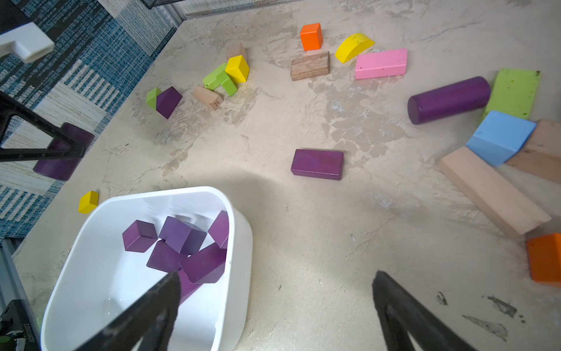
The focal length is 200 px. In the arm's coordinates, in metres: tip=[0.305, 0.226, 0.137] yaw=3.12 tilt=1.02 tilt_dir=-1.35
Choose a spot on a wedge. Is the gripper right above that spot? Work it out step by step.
Wedge: pixel (168, 101)
Spot straight below the gripper: (322, 289)
Error right in the image ≈ -0.278 m
Error up in the image ≈ 0.317 m
Image right, in the arm's axes = (cos(yaw), sin(yaw)) = (cos(3.12), sin(3.12)) = (-1.000, 0.022)
Image up, in the arm's axes = (-sin(yaw), cos(yaw)) = (-0.022, -1.000)
Move = error right × image right + error up × image up = -0.278 × (-1.000, 0.022) + 0.317 × (-0.022, -1.000) = (0.271, -0.323) m
New position = tip + move = (0.305, 0.226) + (0.271, -0.323) = (0.576, -0.097) m
Distance to move = √(0.271² + (-0.323)²) = 0.422 m
Lined up (within 0.02 m)? 0.422 ≥ 0.02, so no
